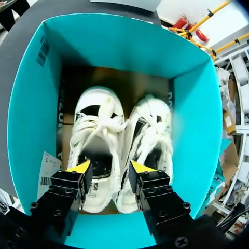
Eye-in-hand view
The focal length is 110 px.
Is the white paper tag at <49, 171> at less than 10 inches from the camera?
yes
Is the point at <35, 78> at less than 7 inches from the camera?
yes
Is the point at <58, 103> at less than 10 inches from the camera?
yes
